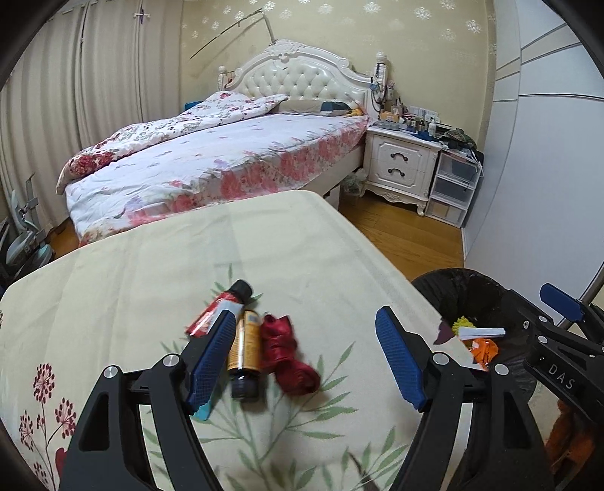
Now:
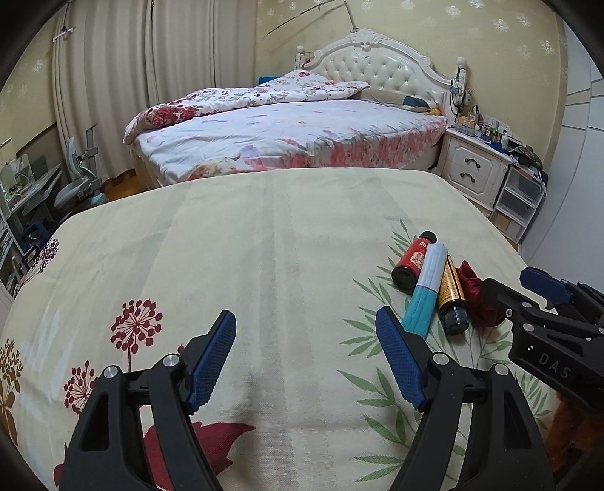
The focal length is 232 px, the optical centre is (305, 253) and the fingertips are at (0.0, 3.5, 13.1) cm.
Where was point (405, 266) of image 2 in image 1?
[191, 332]
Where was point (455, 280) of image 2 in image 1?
[245, 343]
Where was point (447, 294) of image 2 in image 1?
[234, 359]
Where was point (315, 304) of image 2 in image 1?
[130, 367]
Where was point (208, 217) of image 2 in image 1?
[82, 287]
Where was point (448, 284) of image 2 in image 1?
[238, 348]
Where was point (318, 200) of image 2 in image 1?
[159, 257]
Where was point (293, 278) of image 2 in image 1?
[121, 343]
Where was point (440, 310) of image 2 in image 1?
[230, 375]
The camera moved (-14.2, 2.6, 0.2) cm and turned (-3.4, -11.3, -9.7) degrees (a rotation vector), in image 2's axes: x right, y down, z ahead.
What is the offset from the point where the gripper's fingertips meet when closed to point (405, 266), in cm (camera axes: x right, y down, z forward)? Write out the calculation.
Match in image 1: (191, 332)
Lens distortion: too large to triangulate
Depth ≈ 17.0 cm
Right of the camera ≈ 7.8 cm
Down from the camera ≈ 1.0 cm
Offset = (right, down, depth) - fingertips = (7.8, 1.0, 17.0) - (0.0, 3.5, 13.1) = (7.8, -2.5, 3.9) cm
Between the fingers? no
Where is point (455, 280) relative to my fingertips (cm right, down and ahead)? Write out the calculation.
Match in image 1: (245, 343)
Lens distortion: too large to triangulate
Depth ≈ 15.8 cm
Right of the camera ≈ 12.0 cm
Down from the camera ≈ 2.1 cm
Offset = (right, down, depth) - fingertips = (12.0, 2.1, 15.8) - (0.0, 3.5, 13.1) = (12.0, -1.4, 2.7) cm
Between the fingers? no
